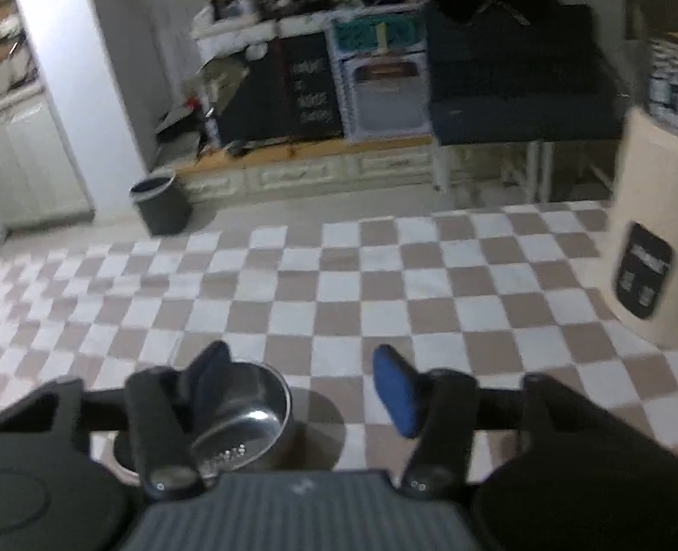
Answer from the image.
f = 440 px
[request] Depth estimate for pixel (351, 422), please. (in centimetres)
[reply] About 28.3 centimetres.
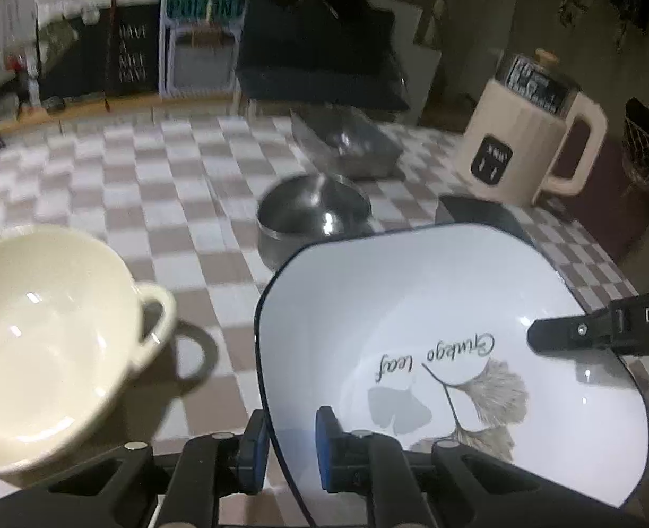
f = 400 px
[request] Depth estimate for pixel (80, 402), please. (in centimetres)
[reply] About 21.0 centimetres.
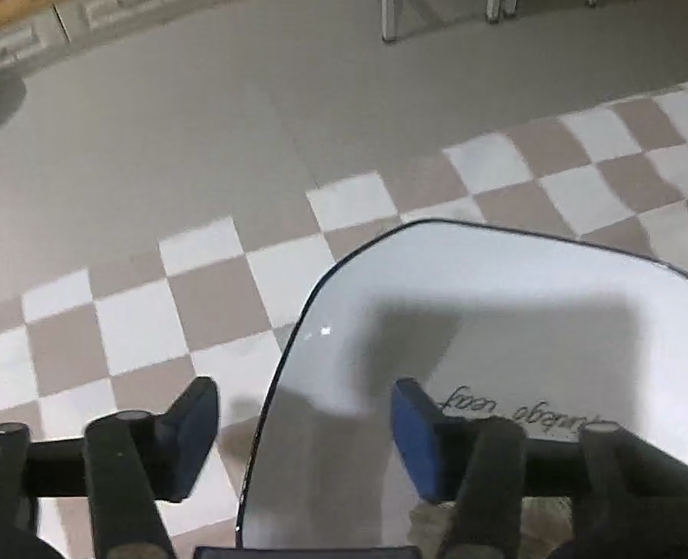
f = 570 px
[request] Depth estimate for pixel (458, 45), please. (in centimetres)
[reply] About 152.7 centimetres.
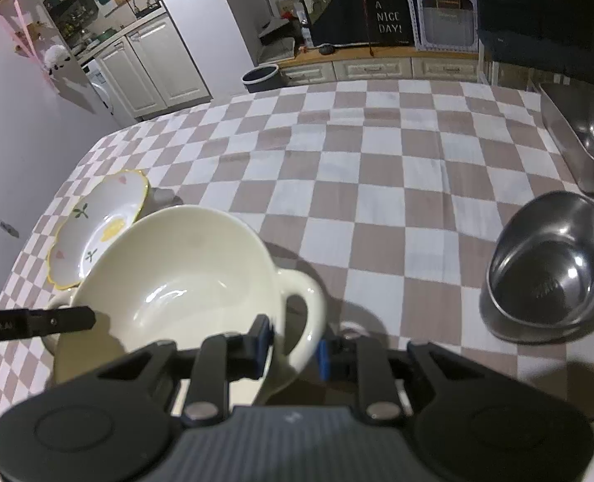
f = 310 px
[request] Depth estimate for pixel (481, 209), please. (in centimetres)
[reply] About 20.6 centimetres.
